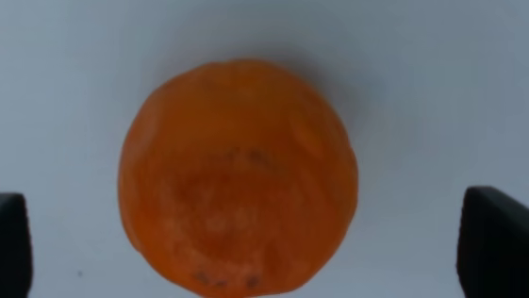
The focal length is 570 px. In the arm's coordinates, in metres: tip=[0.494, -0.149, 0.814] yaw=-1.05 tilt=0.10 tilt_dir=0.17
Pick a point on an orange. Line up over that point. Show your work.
Orange: pixel (239, 176)
Going straight down, the gripper lands at: (236, 143)
Gap right in the image ≈ 0.001 m
Gap up in the image ≈ -0.008 m
Image right, in the arm's axes = (cos(yaw), sin(yaw)) = (cos(-1.05), sin(-1.05)) = (0.498, -0.867)
Image up, in the arm's axes = (-sin(yaw), cos(yaw)) = (0.867, 0.498)
Move = gap right * image right + gap up * image up = 0.001 * (0.498, -0.867) + (-0.008) * (0.867, 0.498) = (-0.006, -0.005) m
Target = tip + move = (0.494, -0.149) + (-0.006, -0.005) = (0.488, -0.154) m
Distance to move = sqrt((-0.006)^2 + (-0.005)^2) = 0.008 m
Already lined up (within 0.02 m)? 0.008 < 0.02, so yes
